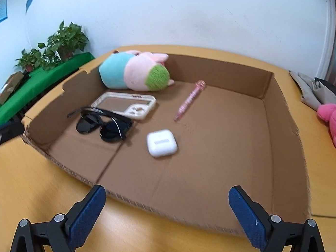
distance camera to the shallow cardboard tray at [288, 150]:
16.3 centimetres
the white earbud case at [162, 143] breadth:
4.4 centimetres
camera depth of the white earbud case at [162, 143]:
22.5 centimetres
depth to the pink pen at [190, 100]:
31.6 centimetres
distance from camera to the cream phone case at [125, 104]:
32.9 centimetres
